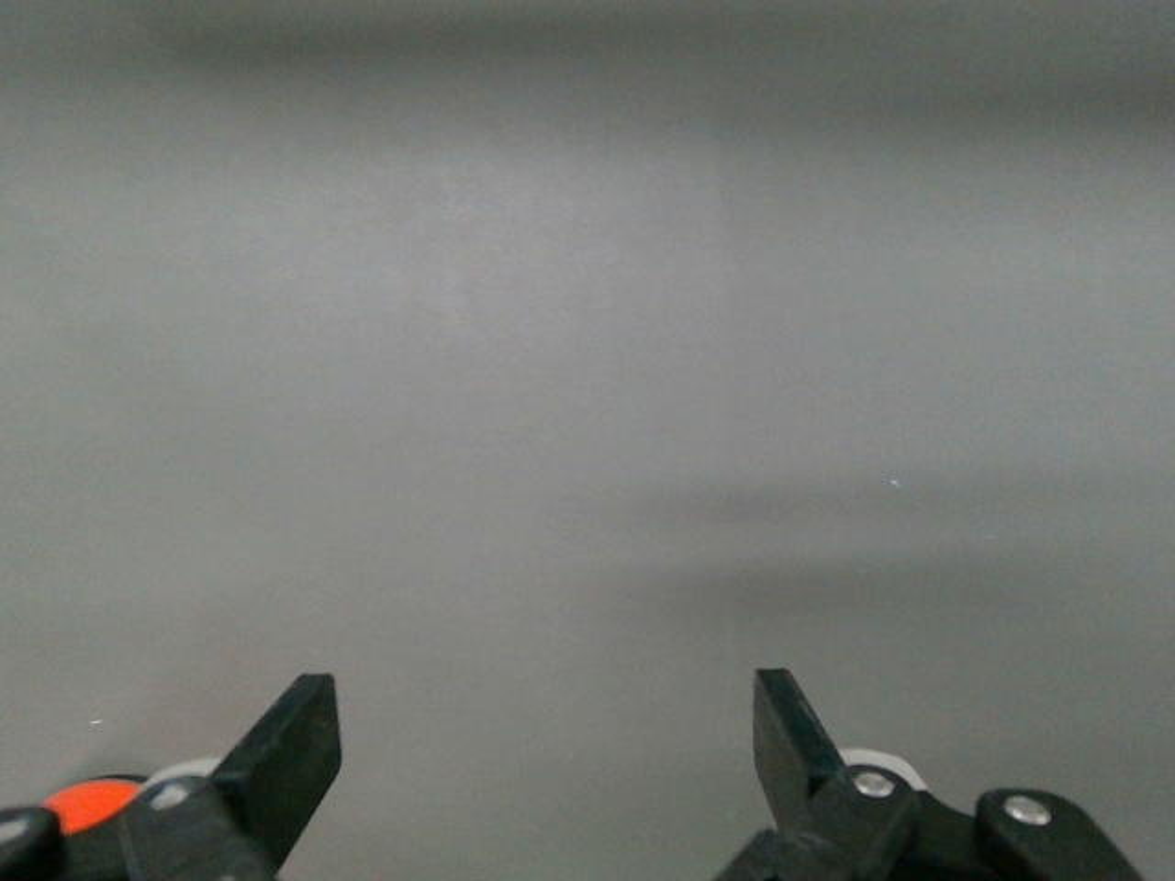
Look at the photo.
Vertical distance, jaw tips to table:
419 millimeters
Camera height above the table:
570 millimeters
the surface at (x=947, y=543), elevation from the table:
0 millimeters
